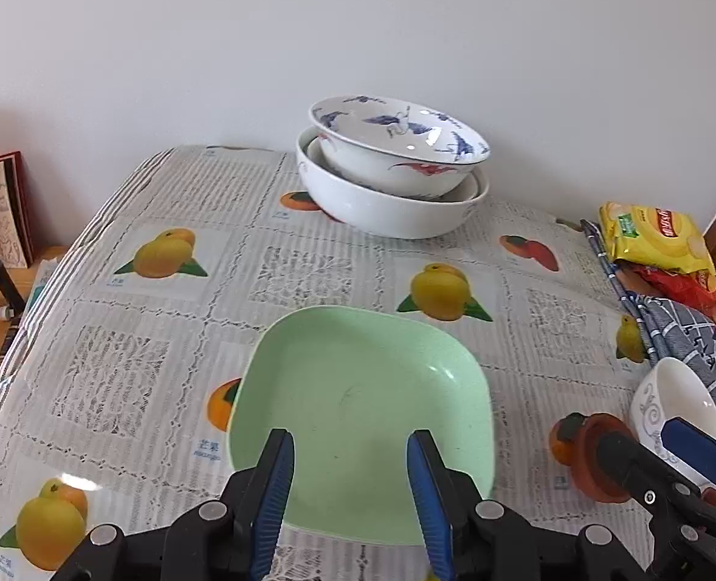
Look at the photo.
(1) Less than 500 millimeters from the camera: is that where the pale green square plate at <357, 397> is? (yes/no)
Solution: Yes
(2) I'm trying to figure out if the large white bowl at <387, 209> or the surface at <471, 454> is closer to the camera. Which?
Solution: The surface at <471, 454>
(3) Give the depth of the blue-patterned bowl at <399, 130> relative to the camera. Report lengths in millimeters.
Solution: Roughly 418 millimeters
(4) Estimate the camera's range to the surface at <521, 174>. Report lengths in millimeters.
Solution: Roughly 485 millimeters
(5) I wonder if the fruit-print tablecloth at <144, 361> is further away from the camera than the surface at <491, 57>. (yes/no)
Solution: No
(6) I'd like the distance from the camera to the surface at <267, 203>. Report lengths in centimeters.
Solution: Roughly 37.5 centimeters
